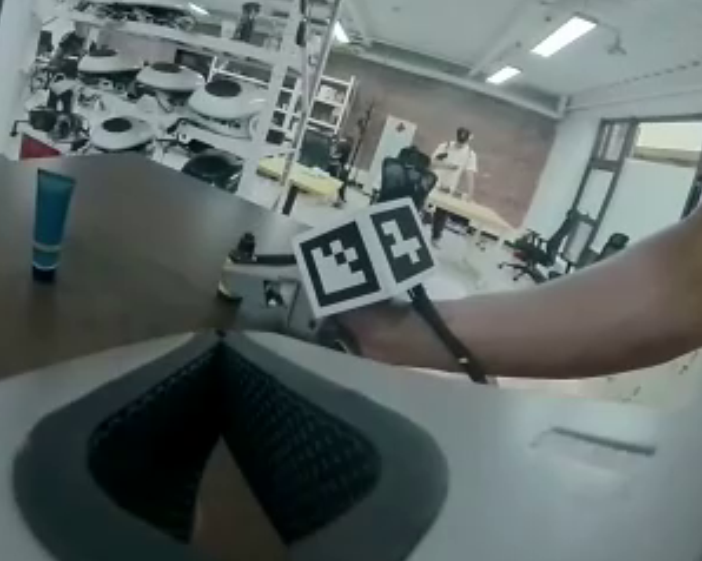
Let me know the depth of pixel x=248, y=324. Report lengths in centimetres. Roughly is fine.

37 cm

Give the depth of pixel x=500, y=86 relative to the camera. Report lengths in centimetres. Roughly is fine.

439 cm

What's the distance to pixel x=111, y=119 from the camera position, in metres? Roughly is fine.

1.55 m

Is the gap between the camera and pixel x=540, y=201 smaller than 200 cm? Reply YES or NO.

NO

